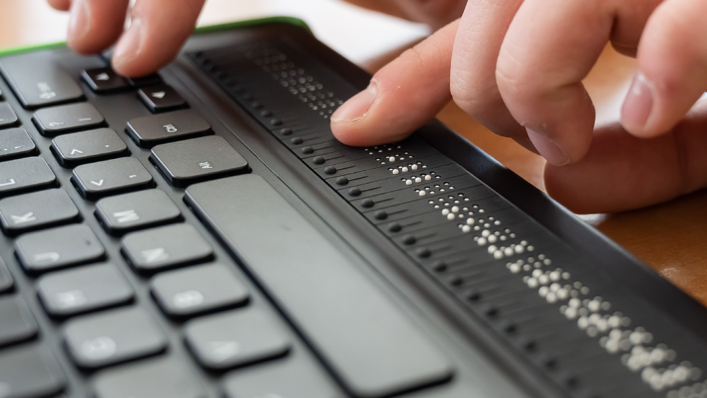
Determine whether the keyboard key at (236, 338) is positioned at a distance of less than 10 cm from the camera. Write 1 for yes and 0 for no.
0
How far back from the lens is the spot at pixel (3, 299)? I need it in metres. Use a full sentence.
The spot at pixel (3, 299) is at a depth of 0.171 m.
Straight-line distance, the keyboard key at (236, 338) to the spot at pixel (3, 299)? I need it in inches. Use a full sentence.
Taking depth into account, the keyboard key at (236, 338) and the spot at pixel (3, 299) are 1.5 in apart.
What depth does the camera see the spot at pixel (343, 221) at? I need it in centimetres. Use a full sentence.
In this image, the depth of the spot at pixel (343, 221) is roughly 19.9 cm.
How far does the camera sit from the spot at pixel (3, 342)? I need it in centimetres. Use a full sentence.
The range from the camera to the spot at pixel (3, 342) is 16.2 cm.
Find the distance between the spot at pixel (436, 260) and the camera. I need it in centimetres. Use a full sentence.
In this image, the depth of the spot at pixel (436, 260) is roughly 18.7 cm.
